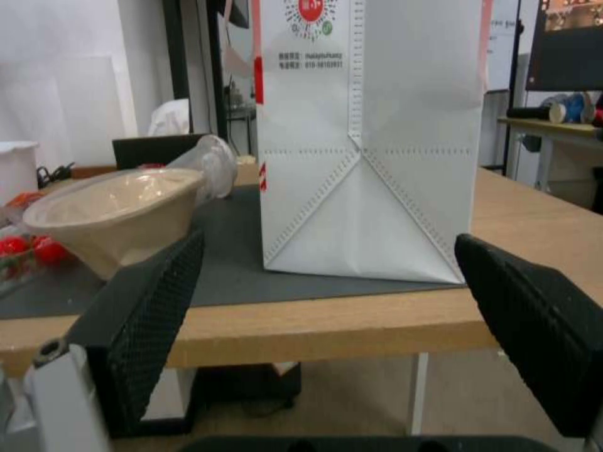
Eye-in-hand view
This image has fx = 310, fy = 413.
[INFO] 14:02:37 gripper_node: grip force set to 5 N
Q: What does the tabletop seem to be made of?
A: Light-coloured wood or wood laminate
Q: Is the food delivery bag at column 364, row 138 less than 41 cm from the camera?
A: yes
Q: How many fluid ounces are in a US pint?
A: There are 16 US fluid ounces in a US pint.
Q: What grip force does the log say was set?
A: The log says the grip force was set to 5 N.
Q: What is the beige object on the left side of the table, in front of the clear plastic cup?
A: It looks like a beige bowl lying tilted on its side.
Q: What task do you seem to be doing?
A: I seem to be reaching with my open gripper towards the white paper bag on the table, perhaps to grasp it.
